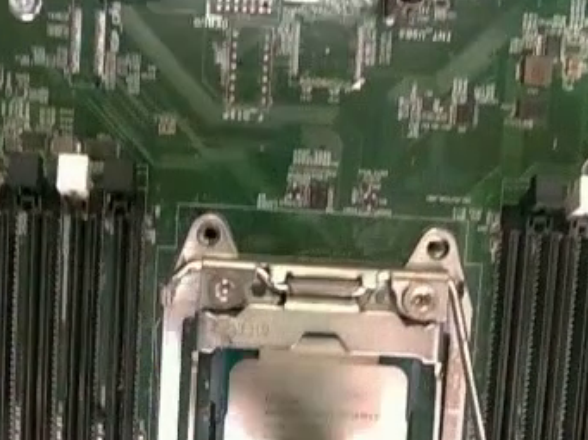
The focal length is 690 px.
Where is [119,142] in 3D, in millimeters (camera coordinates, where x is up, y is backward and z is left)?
(19, -166, 42)

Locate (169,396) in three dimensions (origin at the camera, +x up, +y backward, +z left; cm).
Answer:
(-4.4, -16.7, 3.1)

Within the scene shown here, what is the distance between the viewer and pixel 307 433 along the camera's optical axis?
0.16m

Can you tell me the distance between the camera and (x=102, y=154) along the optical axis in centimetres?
16.5

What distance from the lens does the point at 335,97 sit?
16.9 centimetres

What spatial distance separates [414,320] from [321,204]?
3.6 cm

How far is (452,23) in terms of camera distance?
0.17 m

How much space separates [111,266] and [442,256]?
3.21 inches

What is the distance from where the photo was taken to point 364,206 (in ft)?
0.56

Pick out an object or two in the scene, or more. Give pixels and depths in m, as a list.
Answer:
- cpu (314,406): 0.163 m
- metal-framed socket (183,406): 0.167 m
- thin metal lever (478,423): 0.173 m

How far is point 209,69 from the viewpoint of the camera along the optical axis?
167mm

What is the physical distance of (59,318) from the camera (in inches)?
6.44

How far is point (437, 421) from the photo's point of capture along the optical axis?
6.75 inches

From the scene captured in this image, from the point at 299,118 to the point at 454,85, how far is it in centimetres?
3.9

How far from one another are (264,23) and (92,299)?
0.08 m
